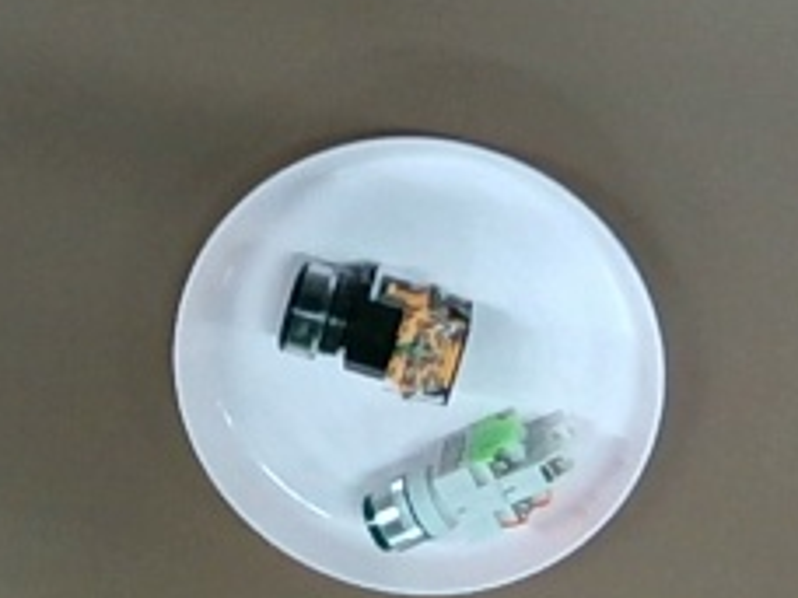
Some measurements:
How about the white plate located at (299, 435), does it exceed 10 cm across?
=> Yep
